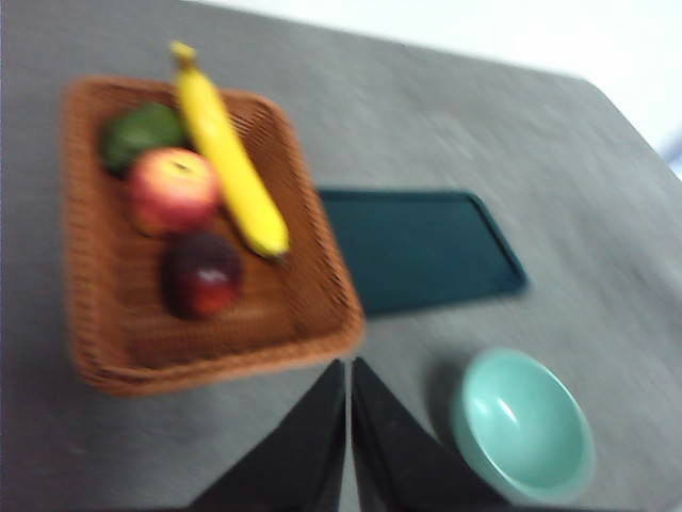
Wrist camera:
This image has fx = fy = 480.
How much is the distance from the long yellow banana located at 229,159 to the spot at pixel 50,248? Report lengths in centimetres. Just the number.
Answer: 15.8
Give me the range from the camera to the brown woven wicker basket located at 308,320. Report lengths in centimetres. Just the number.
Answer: 40.2
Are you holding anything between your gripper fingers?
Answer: No, nothing is held.
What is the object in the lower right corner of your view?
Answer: A light teal bowl
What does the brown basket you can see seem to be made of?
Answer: Woven wicker or wicker-like plastic
